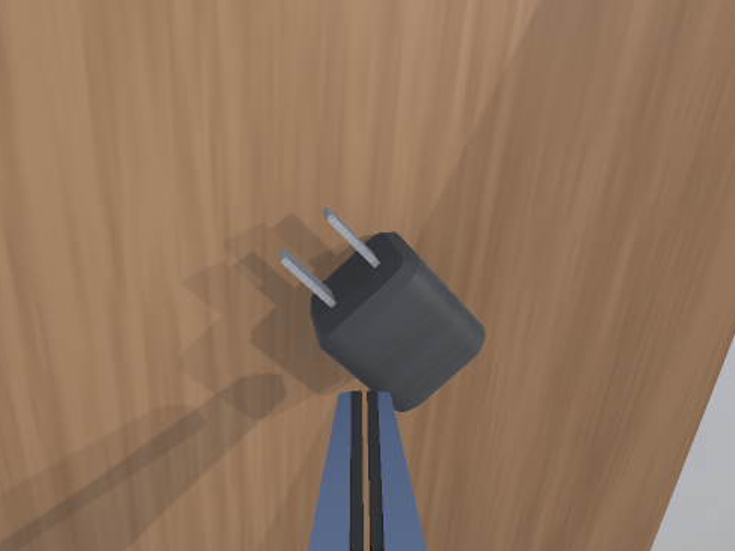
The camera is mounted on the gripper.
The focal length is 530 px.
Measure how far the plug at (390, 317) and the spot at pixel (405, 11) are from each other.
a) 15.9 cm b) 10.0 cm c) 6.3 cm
c)
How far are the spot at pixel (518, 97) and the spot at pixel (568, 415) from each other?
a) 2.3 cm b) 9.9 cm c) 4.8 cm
b)
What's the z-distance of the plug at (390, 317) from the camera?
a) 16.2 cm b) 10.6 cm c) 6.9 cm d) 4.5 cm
b)
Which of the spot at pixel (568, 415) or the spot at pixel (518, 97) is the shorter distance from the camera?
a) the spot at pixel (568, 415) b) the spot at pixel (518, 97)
b)
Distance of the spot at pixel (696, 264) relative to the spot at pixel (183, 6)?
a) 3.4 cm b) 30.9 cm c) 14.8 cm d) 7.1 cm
c)
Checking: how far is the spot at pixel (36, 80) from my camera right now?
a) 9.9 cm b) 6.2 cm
a)
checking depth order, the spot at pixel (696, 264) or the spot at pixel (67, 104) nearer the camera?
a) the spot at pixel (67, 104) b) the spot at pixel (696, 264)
a)
